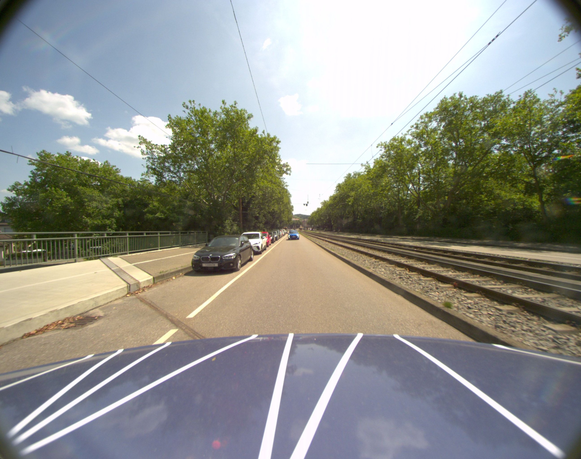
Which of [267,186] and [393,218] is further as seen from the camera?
[393,218]

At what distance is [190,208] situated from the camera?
2340cm

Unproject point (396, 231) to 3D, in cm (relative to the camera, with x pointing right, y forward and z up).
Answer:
(2157, 4188, 8)

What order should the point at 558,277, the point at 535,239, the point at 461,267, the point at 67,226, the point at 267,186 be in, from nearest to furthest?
the point at 558,277
the point at 461,267
the point at 535,239
the point at 267,186
the point at 67,226

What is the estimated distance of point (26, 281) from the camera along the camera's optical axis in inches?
231

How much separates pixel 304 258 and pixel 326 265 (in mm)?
2661

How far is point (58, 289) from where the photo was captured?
5.23m

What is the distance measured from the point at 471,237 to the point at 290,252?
22914 millimetres

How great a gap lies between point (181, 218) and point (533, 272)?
19749 mm

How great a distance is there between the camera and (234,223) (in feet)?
104

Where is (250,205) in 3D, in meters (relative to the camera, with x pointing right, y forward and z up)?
(-7.68, 38.53, 5.02)

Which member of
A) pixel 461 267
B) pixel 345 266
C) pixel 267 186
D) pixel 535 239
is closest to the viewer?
pixel 461 267

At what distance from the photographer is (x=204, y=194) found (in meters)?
28.8

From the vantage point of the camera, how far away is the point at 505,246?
1592 centimetres

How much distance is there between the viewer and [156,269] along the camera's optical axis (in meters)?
8.01

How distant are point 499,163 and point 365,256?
18.2 metres

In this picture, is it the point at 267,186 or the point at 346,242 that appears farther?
the point at 267,186

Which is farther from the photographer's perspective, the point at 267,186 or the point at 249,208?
the point at 249,208

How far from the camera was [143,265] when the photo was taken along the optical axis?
338 inches

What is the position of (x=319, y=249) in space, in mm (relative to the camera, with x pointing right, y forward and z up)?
(2240, 16481, -1429)

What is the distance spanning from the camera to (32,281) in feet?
19.2

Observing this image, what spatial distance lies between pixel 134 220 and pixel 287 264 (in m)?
16.7

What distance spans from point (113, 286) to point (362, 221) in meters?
62.0
